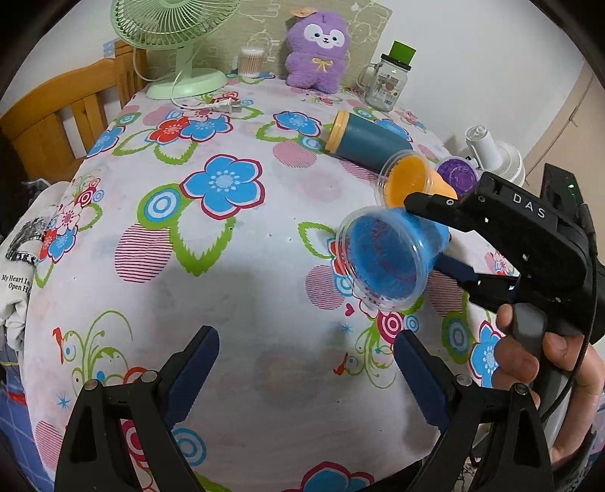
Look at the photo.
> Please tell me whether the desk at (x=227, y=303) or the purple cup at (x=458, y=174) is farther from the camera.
The purple cup is the farther one.
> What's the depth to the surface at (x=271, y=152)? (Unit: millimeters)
It's about 252 mm away.
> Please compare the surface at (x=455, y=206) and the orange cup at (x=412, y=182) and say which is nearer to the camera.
That would be the surface at (x=455, y=206).
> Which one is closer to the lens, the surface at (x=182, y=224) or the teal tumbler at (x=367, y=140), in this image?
I'd say the surface at (x=182, y=224).
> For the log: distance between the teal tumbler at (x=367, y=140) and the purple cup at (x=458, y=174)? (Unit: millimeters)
roughly 170 mm
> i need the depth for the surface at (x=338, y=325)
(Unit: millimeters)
It's 169 mm away.
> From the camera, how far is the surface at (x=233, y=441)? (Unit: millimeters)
Maybe 111 mm.
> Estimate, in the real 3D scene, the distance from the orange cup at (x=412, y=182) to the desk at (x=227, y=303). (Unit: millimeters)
Looks like 213 mm.
